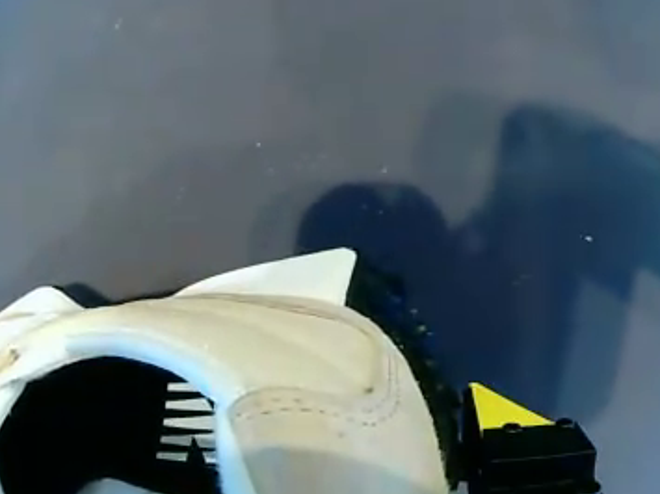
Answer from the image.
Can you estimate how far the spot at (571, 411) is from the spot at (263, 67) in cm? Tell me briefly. roughly 25.1 centimeters
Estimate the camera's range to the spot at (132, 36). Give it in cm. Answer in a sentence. It's 18.3 centimeters away.
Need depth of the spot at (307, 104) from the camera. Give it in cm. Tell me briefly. 18.1 centimeters or so.
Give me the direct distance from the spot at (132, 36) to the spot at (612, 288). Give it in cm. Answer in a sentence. The distance is about 31.3 centimeters.
